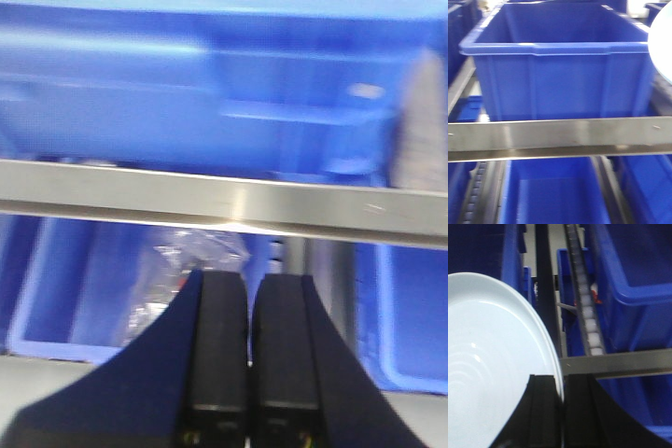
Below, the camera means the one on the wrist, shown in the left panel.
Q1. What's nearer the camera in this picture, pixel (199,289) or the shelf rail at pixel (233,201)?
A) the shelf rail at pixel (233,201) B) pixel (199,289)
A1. B)

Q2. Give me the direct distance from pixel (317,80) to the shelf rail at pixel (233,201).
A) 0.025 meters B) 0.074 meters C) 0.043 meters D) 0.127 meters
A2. D)

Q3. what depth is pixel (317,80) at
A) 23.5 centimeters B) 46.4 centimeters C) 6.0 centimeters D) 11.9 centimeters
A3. A)

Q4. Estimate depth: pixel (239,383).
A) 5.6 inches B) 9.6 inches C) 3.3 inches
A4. C)

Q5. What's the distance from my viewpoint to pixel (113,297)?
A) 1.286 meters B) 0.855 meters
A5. B)

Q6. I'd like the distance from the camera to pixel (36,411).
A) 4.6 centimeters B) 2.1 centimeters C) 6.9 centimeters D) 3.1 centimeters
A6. C)

